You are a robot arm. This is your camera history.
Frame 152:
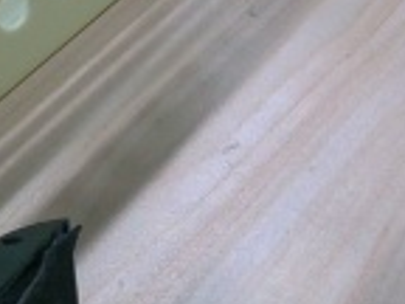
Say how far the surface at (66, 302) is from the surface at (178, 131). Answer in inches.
about 2.7 inches
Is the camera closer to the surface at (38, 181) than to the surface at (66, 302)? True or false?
false
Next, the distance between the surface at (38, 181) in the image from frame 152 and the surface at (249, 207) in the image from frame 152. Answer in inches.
about 1.9 inches
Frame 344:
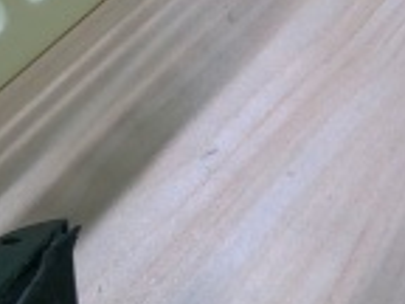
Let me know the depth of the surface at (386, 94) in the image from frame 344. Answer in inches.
about 6.3 inches
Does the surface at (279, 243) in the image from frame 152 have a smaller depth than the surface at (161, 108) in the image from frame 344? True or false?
true
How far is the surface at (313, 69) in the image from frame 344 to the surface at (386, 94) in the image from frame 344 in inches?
about 0.8 inches
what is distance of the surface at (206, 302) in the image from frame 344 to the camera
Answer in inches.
about 5.1 inches
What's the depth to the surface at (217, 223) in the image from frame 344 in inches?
about 5.5 inches
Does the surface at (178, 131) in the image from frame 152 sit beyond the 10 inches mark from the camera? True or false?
false
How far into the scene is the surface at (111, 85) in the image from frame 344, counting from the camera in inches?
about 6.4 inches
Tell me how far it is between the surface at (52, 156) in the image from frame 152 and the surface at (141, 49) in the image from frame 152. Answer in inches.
about 1.5 inches
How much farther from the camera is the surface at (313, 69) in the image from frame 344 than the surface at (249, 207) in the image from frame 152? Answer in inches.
1.0 inches
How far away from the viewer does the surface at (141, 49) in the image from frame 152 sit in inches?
about 6.6 inches
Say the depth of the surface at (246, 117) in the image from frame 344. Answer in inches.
about 6.1 inches
